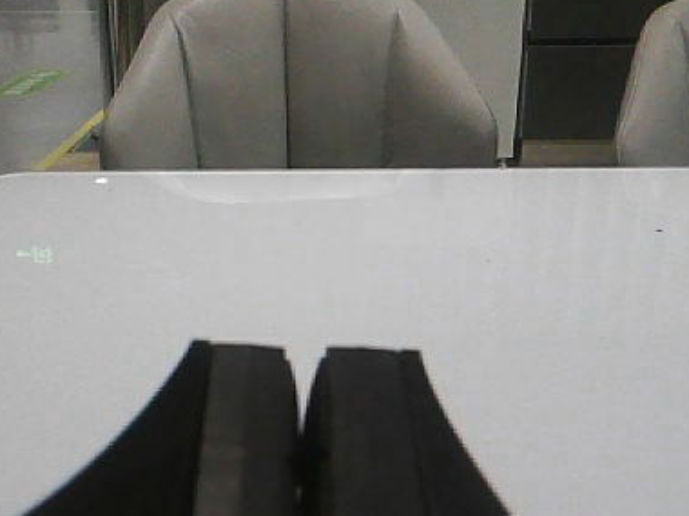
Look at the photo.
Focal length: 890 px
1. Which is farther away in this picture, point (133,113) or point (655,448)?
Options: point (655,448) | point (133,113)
point (133,113)
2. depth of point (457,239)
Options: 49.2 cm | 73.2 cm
73.2 cm
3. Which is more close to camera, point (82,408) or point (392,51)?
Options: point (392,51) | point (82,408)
point (82,408)
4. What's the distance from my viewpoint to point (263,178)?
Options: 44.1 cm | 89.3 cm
89.3 cm
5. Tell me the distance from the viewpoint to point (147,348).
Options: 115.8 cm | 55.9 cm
55.9 cm
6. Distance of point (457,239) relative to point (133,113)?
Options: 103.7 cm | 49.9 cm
49.9 cm
